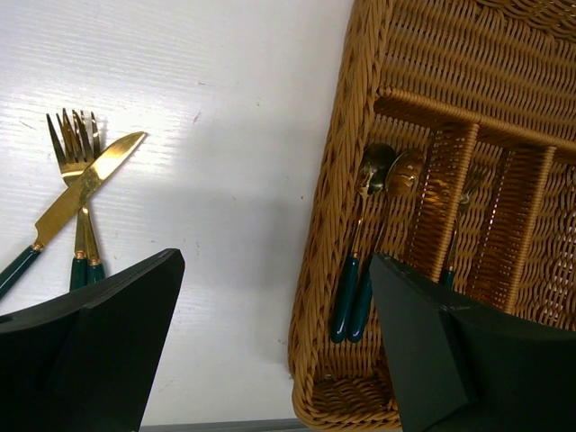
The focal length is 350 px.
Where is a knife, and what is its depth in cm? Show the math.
Location: (78, 193)
Opposite edges: (56, 201), (73, 216)
Span in the image = √((73 - 56)² + (216 - 201)²) = 23 px
Actual span ≈ 1.6 cm
Depth = focal length · actual span / span in the image = 350 · 1.6 / 23 = 24.3 cm
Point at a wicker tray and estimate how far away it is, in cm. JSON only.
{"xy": [463, 81], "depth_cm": 32.1}
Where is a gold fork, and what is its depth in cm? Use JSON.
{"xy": [76, 155], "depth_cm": 25.3}
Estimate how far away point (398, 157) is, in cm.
29.7
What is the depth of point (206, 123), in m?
0.276
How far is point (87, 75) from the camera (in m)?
0.249
